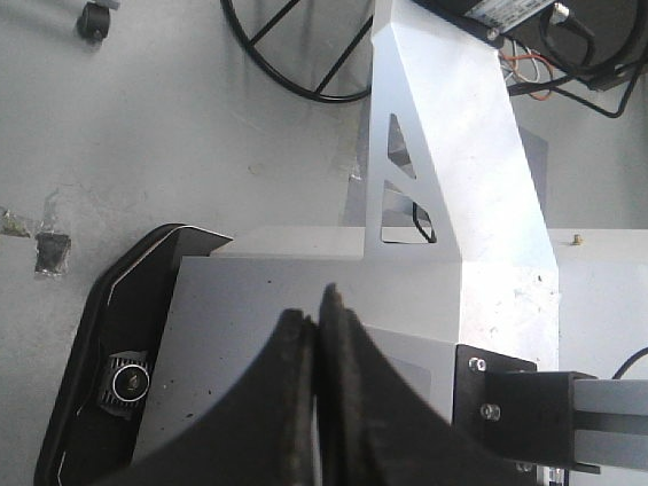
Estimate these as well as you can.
Prompt: Depth of the point at (104, 342) minus depth of the point at (357, 451)? (in inches) Format: JSON
Response: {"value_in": 27.1}

Prompt: How much distance lies between the white metal column at pixel (446, 167) and the grey floor at pixel (126, 144), point to point? (in inches) Format: JSON
Response: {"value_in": 28.4}

Prompt: the depth at the white metal column at pixel (446, 167)? (in inches) Format: JSON
Response: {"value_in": 17.6}

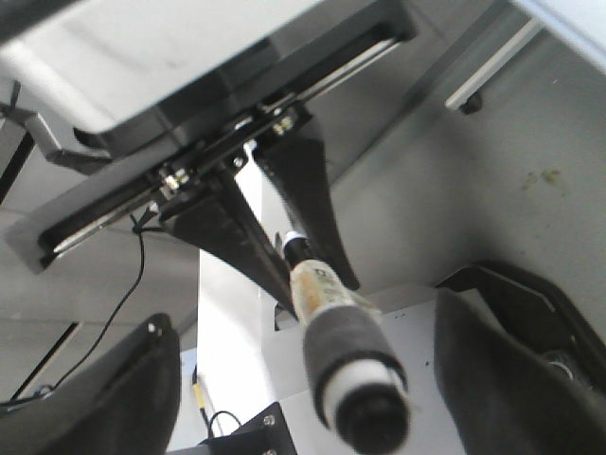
Prompt: How much distance lies between the point at (603, 390) and the marker at pixel (350, 359), point to point? (in inches) Format: JSON
Response: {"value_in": 30.1}

Prompt: the depth at the marker at pixel (350, 359)? (in inches) Format: JSON
Response: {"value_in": 4.1}

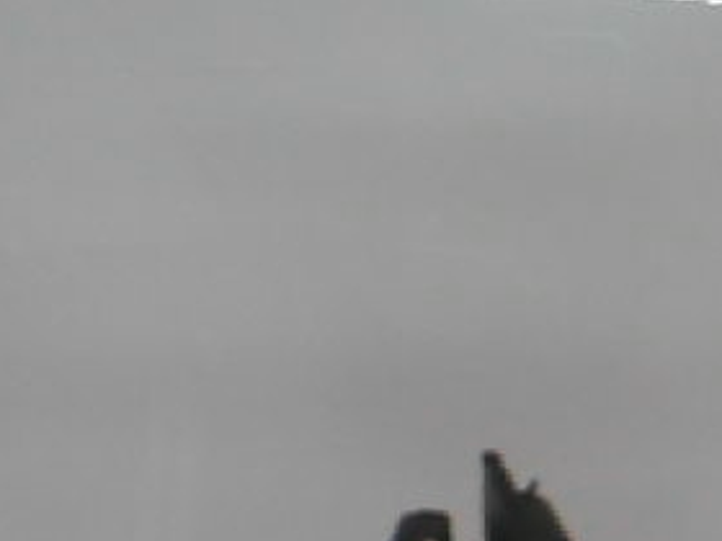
Prompt: How much distance lies between the point at (197, 307) and the whiteboard at pixel (156, 235), point to point? (in inches) Format: JSON
Response: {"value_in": 1.0}

Prompt: the depth at the whiteboard at pixel (156, 235)? (in inches) Format: JSON
Response: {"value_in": 15.7}

